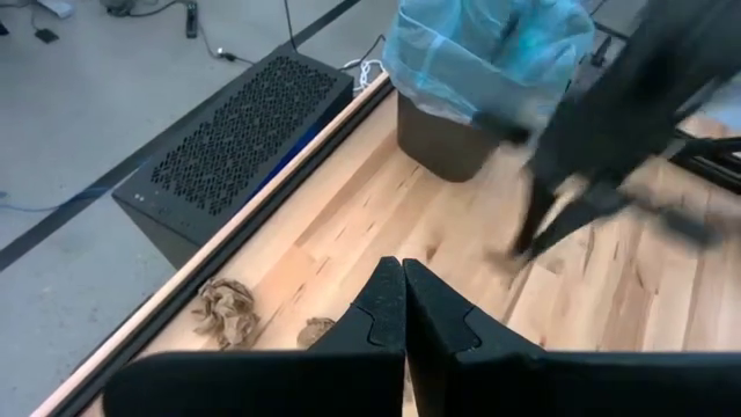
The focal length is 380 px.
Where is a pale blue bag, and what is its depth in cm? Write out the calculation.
Location: (464, 73)
Endpoints: (383, 64), (576, 64)
Apparent size = 576 − 383 = 193 px
Actual size ≈ 23.5 cm
Depth = focal length × actual size / apparent size = 380 × 23.5 / 193 = 46.3 cm
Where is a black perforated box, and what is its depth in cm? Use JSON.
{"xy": [237, 138], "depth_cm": 87.7}
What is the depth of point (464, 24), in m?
0.515
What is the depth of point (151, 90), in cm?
168.1
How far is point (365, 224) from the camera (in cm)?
56.6
